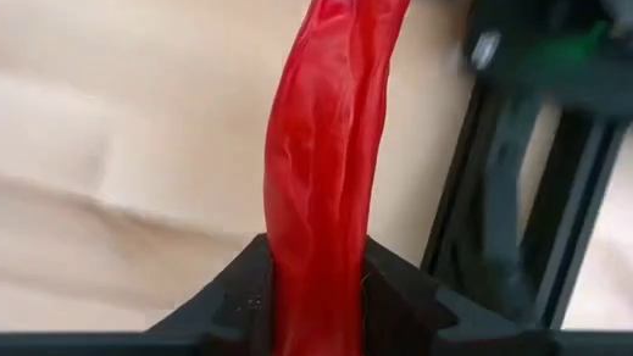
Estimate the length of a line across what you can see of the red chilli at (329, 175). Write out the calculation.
Physical size ≈ 2.4 cm
Endpoints: (265, 167), (372, 181)
Apparent size = √((372 - 265)² + (181 - 167)²) = 108 px
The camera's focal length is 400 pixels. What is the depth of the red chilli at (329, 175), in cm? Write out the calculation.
Distance from the camera = focal length × physical size / apparent size = 400 × 2.4 / 108 = 8.9 cm
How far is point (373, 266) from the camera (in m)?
0.084
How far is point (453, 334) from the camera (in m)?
0.057
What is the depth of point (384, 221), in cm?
20.1
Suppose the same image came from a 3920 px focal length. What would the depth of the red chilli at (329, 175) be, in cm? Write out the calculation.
Distance from the camera = focal length × physical size / apparent size = 3920 × 2.4 / 108 = 87.1 cm
